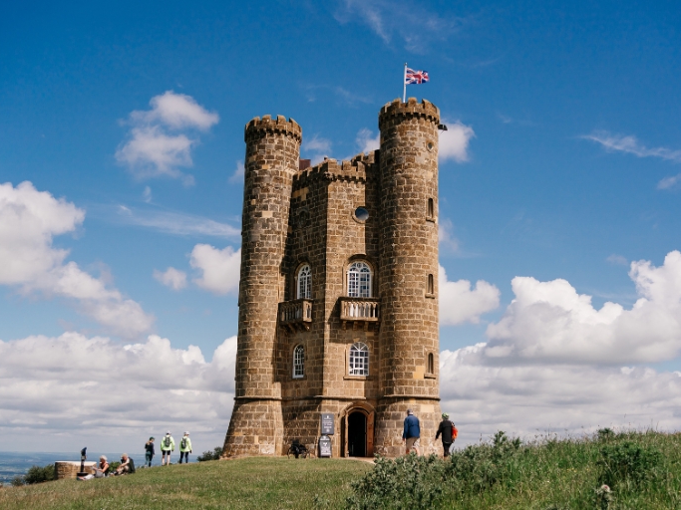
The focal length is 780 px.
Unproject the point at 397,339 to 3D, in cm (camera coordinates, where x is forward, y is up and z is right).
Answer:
(3751, -405, 273)

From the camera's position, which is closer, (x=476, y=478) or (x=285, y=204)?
(x=476, y=478)

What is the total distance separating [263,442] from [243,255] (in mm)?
9769

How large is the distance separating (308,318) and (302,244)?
414 centimetres

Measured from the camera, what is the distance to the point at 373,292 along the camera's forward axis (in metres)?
39.2

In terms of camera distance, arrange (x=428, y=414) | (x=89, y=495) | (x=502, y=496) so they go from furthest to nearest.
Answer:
1. (x=428, y=414)
2. (x=89, y=495)
3. (x=502, y=496)

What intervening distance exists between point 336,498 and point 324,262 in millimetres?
21142

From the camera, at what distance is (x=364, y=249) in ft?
130

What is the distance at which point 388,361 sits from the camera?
123ft

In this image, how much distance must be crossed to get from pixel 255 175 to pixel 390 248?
871 cm

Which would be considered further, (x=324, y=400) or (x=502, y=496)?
(x=324, y=400)

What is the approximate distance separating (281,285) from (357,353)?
18.2ft

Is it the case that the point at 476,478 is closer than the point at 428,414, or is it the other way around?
the point at 476,478

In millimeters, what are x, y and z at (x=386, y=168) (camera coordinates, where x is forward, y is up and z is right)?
(39726, 4397, 2337)

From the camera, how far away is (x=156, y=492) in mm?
22421

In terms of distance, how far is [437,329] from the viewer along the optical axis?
38.4 meters

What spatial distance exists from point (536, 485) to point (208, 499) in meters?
9.66

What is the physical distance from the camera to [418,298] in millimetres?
37825

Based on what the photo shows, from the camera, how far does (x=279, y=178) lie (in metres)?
41.8

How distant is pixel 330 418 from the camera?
124 feet

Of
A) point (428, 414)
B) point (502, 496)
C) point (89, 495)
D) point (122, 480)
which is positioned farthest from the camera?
point (428, 414)

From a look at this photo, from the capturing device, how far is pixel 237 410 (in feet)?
131

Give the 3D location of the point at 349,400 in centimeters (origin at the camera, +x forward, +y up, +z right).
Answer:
(3831, -718, 44)
